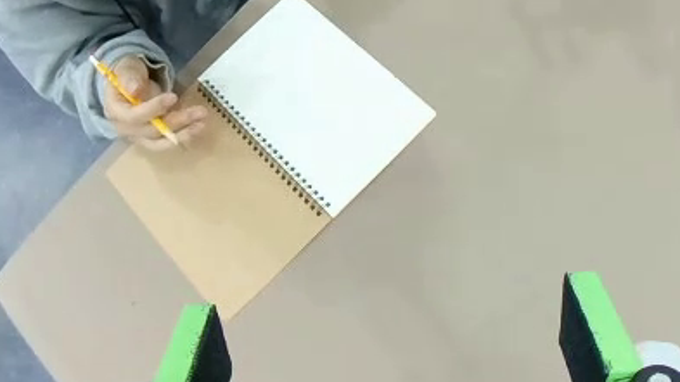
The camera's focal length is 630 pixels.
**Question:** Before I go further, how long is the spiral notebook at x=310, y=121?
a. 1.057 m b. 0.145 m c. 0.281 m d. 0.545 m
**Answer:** c

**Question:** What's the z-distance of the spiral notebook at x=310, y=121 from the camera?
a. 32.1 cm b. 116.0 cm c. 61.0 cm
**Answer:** c

